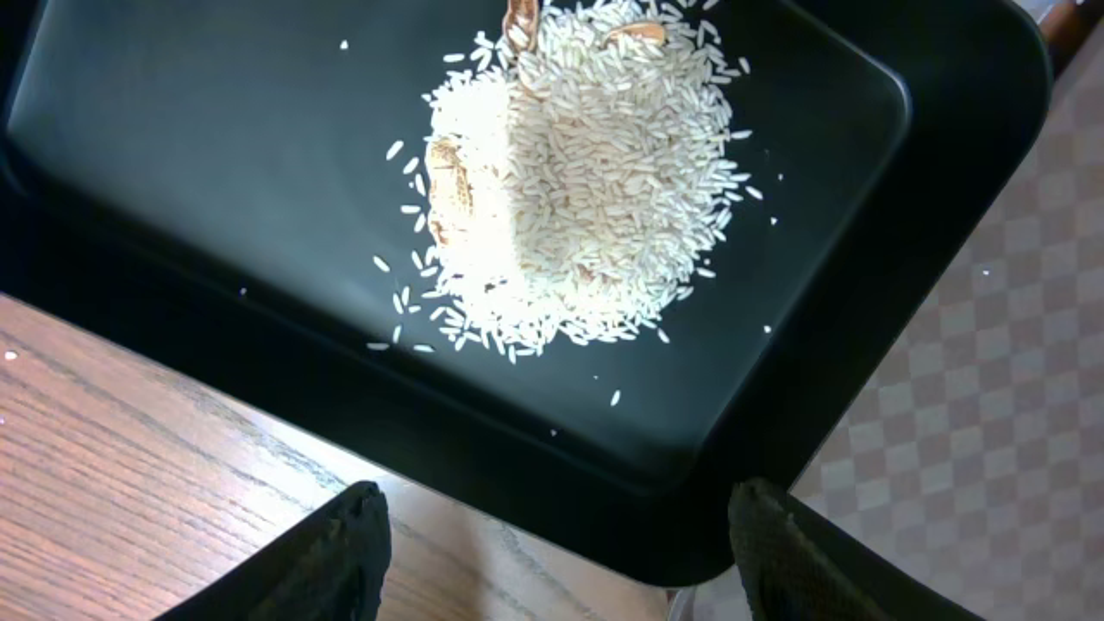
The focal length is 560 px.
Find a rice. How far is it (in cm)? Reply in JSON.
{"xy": [583, 126], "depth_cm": 17.3}
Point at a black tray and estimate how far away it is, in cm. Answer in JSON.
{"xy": [200, 188], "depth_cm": 17.6}
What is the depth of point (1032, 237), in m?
0.192
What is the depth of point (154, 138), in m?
0.172
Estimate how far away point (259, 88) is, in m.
0.170
